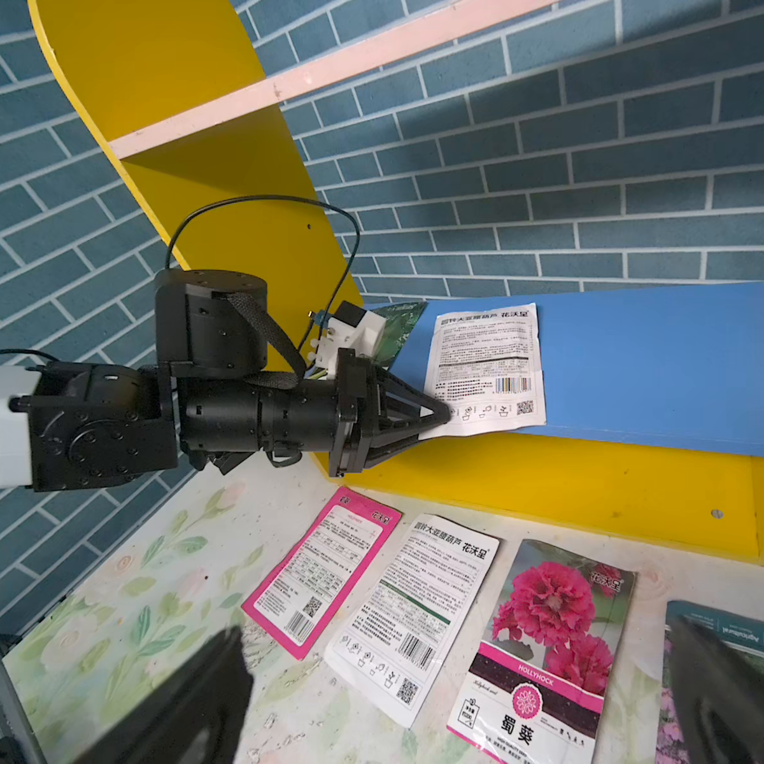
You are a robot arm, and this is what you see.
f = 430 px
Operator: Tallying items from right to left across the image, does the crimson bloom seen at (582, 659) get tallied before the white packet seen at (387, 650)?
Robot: yes
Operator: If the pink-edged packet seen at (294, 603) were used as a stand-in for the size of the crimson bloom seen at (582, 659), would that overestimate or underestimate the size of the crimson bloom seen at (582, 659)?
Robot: overestimate
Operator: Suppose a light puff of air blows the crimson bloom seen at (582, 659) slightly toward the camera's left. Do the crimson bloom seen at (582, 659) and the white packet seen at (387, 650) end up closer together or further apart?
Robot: closer together
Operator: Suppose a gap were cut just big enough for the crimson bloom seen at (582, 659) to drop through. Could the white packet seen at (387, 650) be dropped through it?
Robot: no
